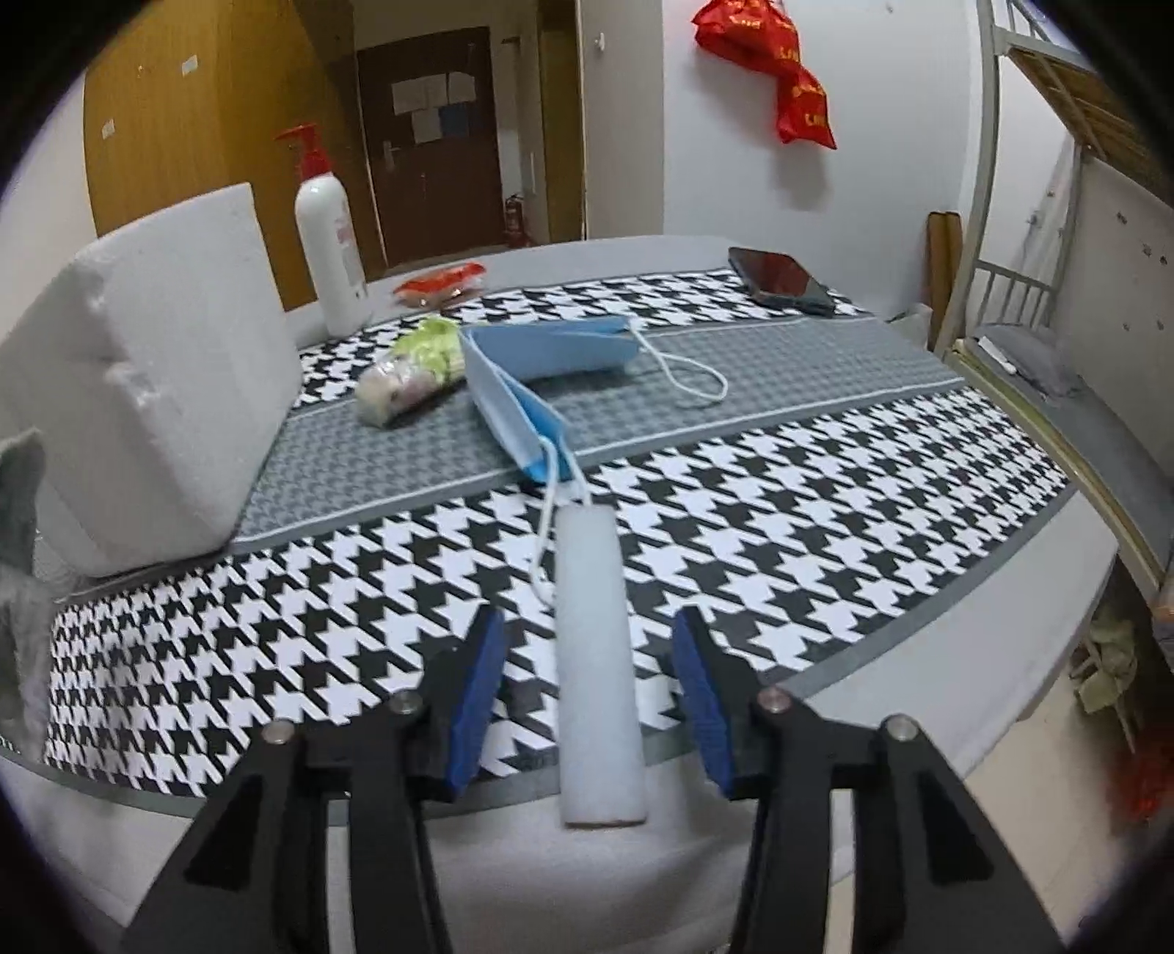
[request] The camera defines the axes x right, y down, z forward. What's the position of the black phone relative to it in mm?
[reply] (175, -204, 356)
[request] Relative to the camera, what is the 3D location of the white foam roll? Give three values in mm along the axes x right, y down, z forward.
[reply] (4, 68, 109)
